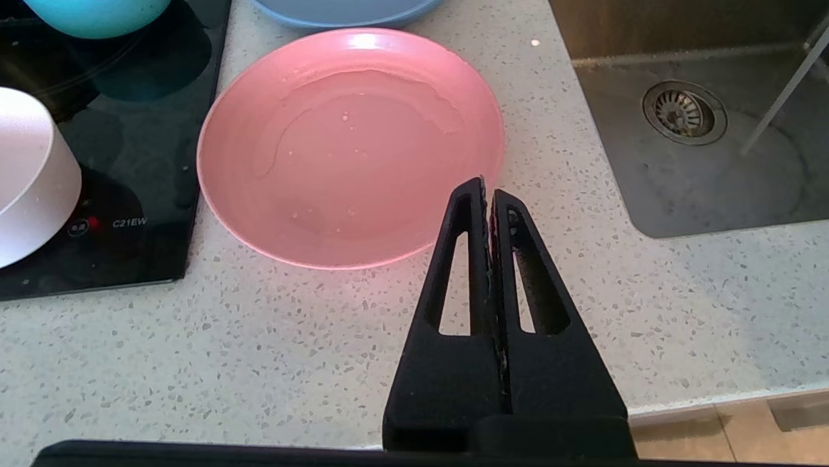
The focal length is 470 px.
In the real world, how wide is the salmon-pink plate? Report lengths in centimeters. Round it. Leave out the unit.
19

